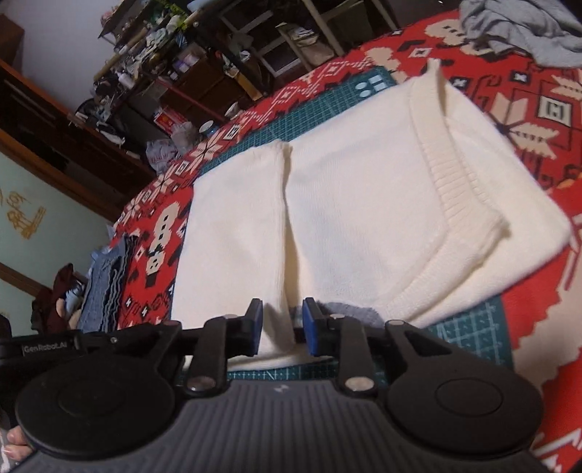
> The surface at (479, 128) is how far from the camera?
144 millimeters.
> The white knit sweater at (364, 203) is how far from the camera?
175 millimeters.
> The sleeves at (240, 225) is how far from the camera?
235 millimeters.
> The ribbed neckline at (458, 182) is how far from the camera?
136 millimeters.
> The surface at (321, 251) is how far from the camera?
180 millimeters.
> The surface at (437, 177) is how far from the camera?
146 millimeters.
